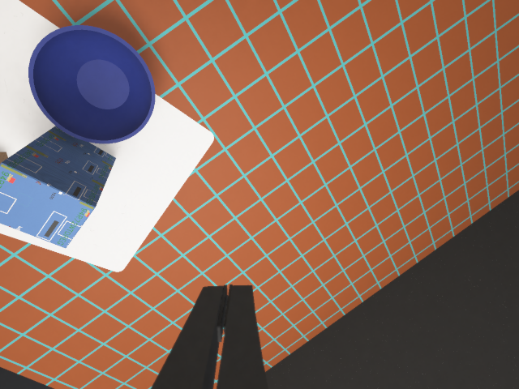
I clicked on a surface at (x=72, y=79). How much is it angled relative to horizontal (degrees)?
around 49°
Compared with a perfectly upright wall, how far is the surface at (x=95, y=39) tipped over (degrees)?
around 27°
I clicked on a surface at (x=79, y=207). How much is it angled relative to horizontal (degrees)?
around 0°
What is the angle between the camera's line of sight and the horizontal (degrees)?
around 59°
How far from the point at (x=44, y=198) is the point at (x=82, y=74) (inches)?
around 6.7 in
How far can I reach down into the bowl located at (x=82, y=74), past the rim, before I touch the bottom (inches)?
around 1.9 in
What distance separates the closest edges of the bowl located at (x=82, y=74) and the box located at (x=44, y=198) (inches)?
around 0.5 in
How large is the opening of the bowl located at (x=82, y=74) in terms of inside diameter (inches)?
around 4.3 in
